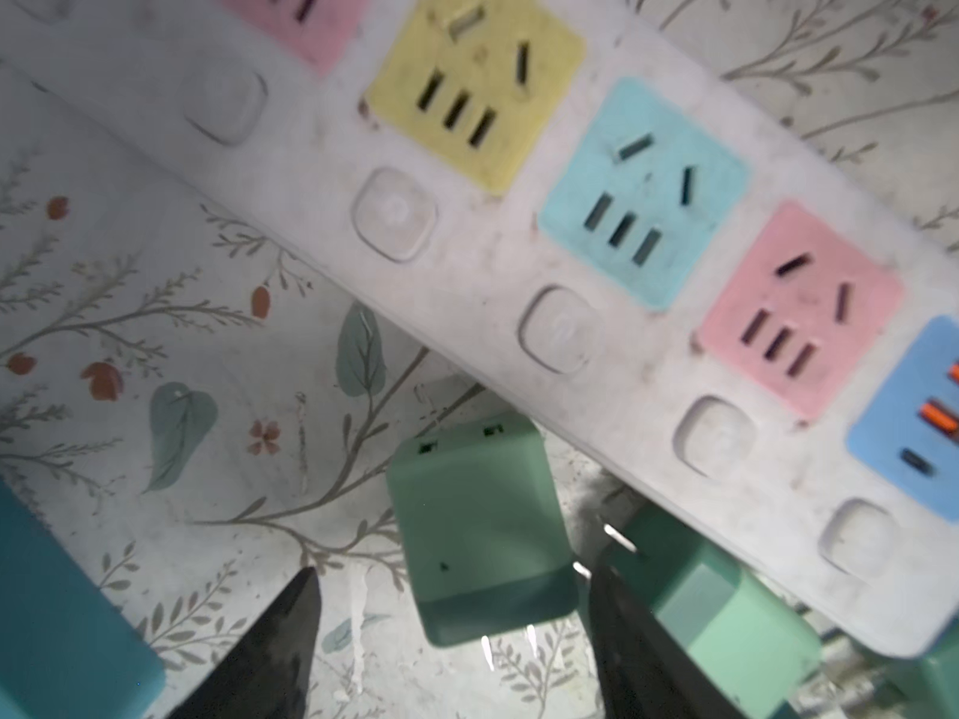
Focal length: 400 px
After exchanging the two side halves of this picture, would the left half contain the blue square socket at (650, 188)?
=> Yes
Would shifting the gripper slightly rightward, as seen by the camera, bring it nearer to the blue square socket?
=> Yes
